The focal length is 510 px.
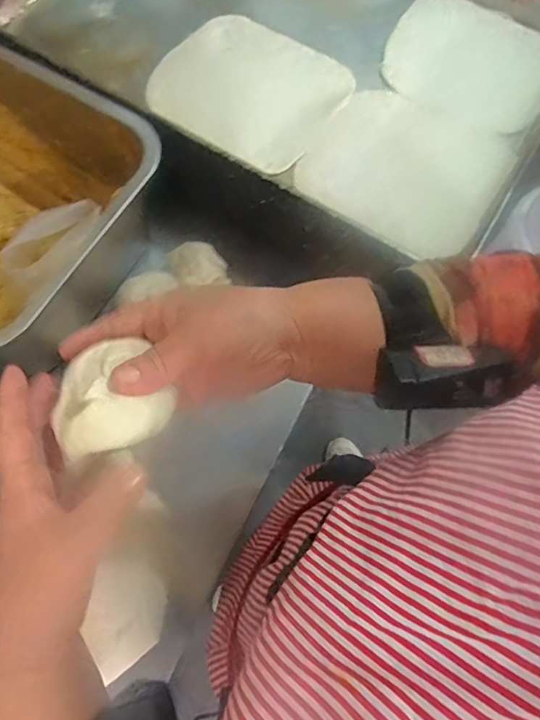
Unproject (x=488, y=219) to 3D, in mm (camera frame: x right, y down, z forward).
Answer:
(214, -140, 522)

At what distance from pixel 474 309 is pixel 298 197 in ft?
0.854

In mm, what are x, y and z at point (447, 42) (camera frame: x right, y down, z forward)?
(205, -372, 608)

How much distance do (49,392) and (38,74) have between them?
325mm

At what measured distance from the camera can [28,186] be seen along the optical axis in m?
0.556

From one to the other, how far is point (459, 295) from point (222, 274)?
30.0cm

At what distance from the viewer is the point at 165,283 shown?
1.771ft

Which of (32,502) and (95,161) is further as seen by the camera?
(95,161)

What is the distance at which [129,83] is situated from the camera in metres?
0.528

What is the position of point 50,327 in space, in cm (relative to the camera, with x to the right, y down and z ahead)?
(-21.6, -3.2, 48.7)

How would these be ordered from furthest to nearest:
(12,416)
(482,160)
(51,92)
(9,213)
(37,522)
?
(482,160) → (9,213) → (51,92) → (12,416) → (37,522)

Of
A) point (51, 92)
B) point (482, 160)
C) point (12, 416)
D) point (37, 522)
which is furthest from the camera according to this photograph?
point (482, 160)

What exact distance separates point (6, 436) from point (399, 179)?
1.514 ft

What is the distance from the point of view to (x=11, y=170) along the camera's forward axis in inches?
21.62

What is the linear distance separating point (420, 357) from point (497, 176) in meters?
0.385

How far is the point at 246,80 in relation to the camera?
0.557 metres

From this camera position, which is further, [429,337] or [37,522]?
[429,337]

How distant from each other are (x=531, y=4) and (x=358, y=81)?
9.01 inches

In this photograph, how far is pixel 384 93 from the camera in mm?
580

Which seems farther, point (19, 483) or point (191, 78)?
point (191, 78)

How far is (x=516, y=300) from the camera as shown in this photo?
30.5 centimetres

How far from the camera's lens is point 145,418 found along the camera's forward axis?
10.97 inches

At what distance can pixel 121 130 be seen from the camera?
0.460 metres
